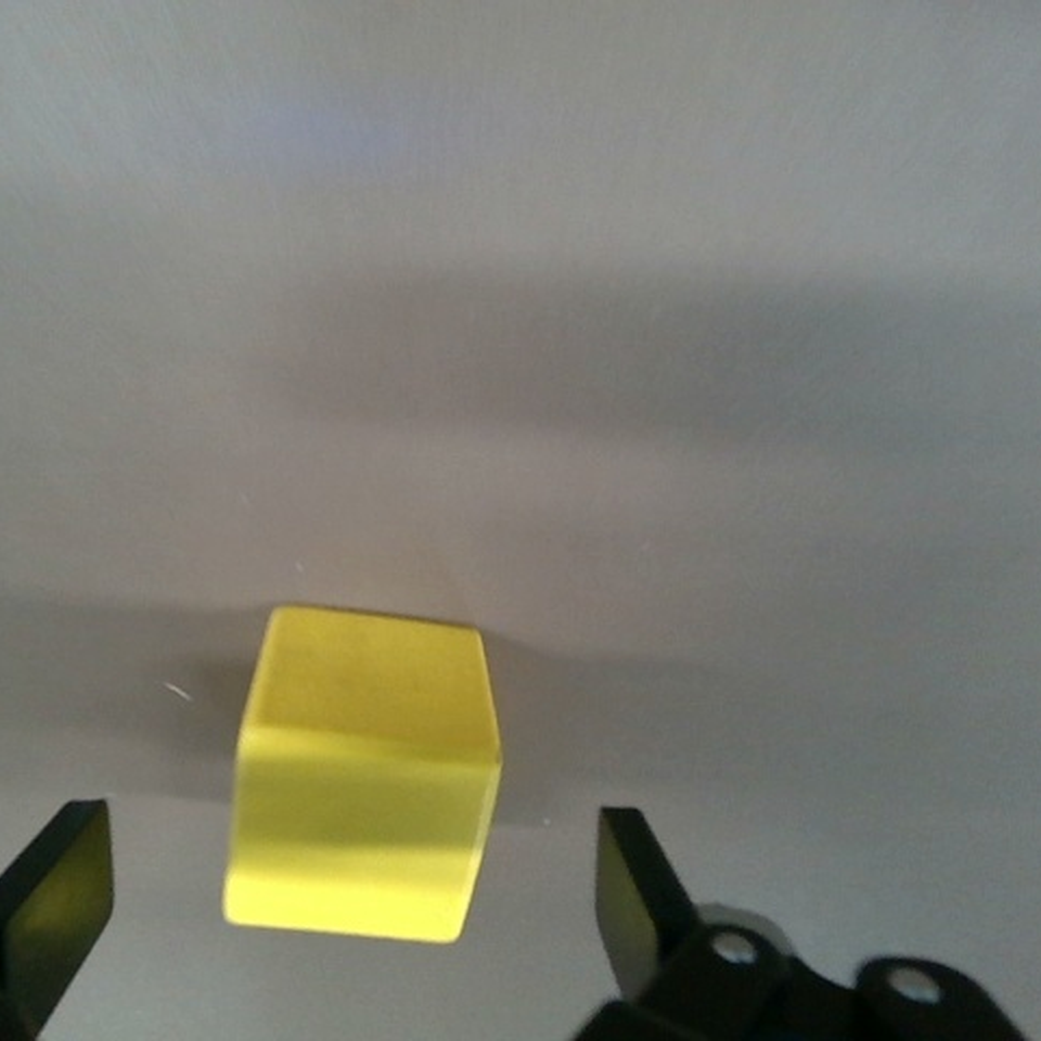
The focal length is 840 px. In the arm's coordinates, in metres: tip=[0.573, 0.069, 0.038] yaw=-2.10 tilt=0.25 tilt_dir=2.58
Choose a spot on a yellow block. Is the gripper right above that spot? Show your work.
Yellow block: pixel (363, 773)
Where the gripper would land: (362, 829)
Gap right in the image ≈ 0.001 m
Gap up in the image ≈ 0.016 m
Image right, in the arm's axes = (cos(yaw), sin(yaw)) = (cos(-2.10), sin(-2.10)) = (-0.505, -0.863)
Image up, in the arm's axes = (-sin(yaw), cos(yaw)) = (0.863, -0.505)
Move = gap right × image right + gap up × image up = 0.001 × (-0.505, -0.863) + 0.016 × (0.863, -0.505) = (0.013, -0.009) m
Goal = tip + move = (0.573, 0.069) + (0.013, -0.009) = (0.586, 0.060) m
Length of the move = √(0.013² + (-0.009)²) = 0.016 m
Lined up (within 0.02 m)? 0.016 < 0.02, so yes
